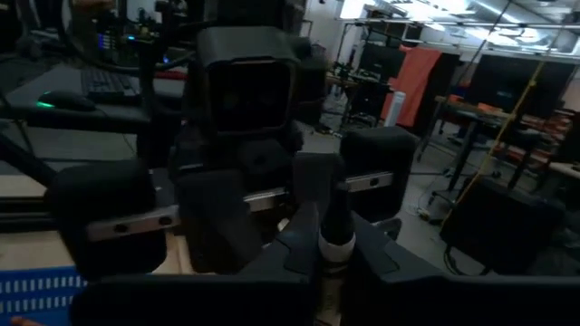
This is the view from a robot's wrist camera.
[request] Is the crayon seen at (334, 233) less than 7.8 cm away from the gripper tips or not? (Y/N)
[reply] Y
